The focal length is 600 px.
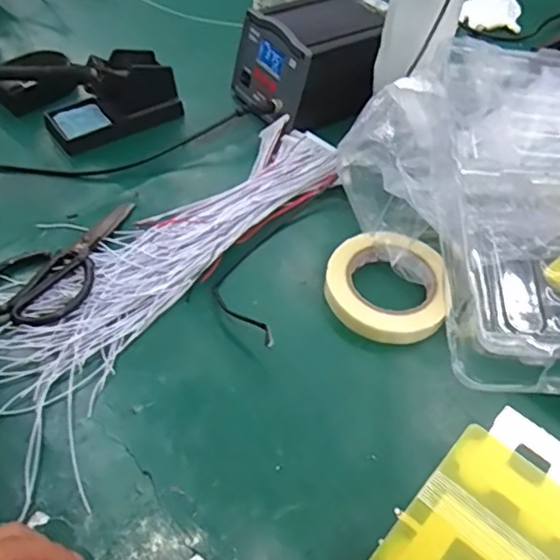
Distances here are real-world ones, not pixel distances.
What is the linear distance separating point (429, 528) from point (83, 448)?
27.2 centimetres

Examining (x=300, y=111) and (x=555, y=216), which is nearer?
(x=555, y=216)

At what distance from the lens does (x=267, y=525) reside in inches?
16.81

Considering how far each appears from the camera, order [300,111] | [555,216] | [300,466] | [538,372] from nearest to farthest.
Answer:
1. [538,372]
2. [300,466]
3. [555,216]
4. [300,111]

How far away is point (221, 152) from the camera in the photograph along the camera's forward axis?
2.293 feet

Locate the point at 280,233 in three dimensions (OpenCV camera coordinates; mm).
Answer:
(0, -48, 610)

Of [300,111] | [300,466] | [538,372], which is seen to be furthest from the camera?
[300,111]

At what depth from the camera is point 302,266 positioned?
0.588 m

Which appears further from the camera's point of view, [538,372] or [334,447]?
[334,447]

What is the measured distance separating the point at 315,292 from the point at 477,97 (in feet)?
0.855

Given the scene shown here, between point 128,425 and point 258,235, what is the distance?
0.762 feet

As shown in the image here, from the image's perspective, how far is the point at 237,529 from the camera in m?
0.424

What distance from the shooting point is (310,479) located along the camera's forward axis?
17.67 inches

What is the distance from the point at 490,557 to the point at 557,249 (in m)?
0.296

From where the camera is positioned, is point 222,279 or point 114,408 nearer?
point 114,408

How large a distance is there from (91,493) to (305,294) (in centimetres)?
25.3

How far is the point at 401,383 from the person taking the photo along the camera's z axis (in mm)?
514

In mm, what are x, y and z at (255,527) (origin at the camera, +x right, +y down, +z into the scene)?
(-17, 177, 426)

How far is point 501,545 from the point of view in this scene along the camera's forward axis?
291 millimetres

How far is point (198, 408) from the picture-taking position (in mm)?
486

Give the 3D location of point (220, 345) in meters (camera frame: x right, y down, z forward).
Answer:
(-0.053, 0.057, 0.526)

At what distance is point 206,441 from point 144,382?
7.3 cm

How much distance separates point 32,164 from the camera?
670 mm
